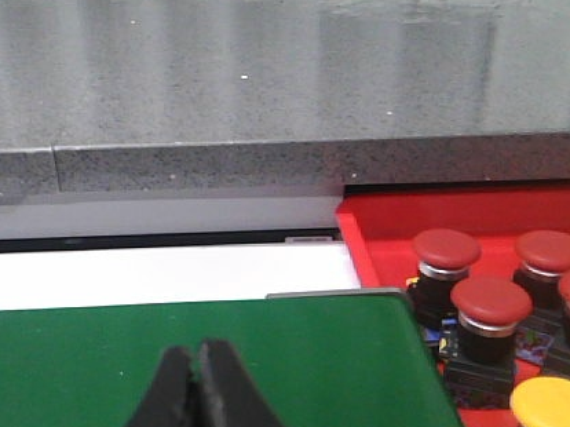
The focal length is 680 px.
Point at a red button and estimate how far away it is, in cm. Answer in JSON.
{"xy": [446, 248], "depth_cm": 39.0}
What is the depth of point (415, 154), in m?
0.50
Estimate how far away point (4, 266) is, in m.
0.55
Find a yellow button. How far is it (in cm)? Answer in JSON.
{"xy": [556, 409], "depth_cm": 27.9}
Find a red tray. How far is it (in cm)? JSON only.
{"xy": [379, 223], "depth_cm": 53.6}
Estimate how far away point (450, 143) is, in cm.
49.3
